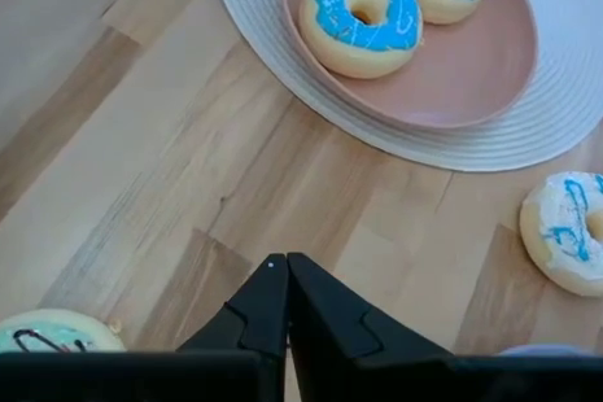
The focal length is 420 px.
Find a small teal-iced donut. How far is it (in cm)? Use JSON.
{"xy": [361, 23], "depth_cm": 26.8}
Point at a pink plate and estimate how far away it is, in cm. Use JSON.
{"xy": [462, 79], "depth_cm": 30.4}
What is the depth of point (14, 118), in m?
0.24
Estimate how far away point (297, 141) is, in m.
0.28
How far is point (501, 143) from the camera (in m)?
0.30
